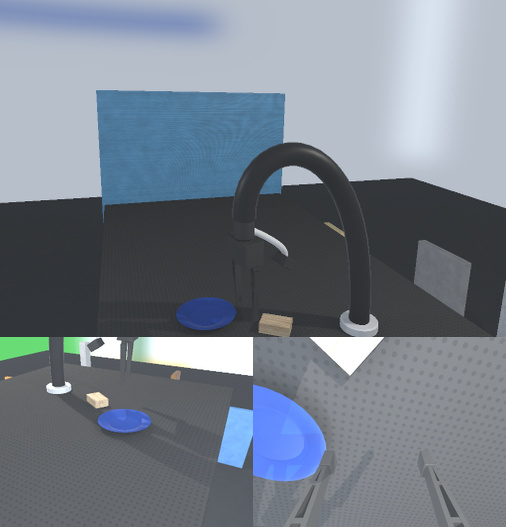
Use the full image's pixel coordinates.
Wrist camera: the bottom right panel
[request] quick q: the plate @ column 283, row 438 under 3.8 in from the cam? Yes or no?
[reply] no
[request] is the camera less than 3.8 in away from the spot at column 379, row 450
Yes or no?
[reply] no
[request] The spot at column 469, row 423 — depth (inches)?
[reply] approximately 7.9 in
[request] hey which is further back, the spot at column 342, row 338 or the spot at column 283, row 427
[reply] the spot at column 283, row 427
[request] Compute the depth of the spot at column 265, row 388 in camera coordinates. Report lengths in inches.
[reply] approximately 6.2 in
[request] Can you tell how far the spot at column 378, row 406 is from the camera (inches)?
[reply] approximately 7.3 in
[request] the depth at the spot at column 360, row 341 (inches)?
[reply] approximately 5.1 in
